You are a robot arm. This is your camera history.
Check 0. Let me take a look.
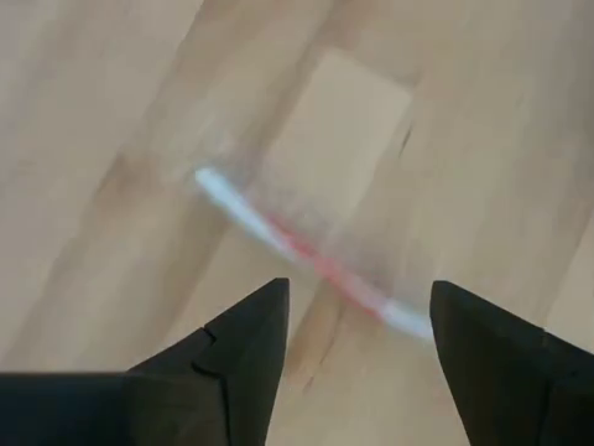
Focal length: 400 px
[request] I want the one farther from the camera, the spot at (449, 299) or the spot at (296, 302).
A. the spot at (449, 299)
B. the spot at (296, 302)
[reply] B
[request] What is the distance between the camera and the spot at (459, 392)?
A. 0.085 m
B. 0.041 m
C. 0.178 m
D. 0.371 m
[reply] A
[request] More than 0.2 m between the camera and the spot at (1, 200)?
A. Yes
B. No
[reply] B
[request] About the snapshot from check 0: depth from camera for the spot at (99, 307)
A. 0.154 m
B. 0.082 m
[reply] A
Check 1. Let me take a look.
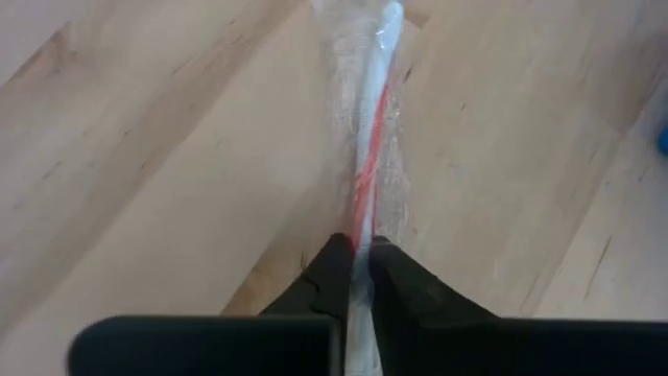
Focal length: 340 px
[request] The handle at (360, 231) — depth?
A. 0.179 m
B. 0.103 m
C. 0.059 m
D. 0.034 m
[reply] B
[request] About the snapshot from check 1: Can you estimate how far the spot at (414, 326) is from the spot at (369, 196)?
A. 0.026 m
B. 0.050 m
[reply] B
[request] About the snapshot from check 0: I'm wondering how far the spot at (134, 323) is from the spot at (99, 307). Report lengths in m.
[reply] 0.014 m.
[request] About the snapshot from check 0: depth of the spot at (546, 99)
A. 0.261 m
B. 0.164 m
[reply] B
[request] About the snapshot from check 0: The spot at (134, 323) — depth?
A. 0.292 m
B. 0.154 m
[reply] B
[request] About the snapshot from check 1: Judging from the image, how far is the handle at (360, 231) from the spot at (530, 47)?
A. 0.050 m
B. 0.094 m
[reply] B
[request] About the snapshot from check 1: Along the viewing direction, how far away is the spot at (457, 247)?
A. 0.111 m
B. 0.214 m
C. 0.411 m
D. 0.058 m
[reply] A
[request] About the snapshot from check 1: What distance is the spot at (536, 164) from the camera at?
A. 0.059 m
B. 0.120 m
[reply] B
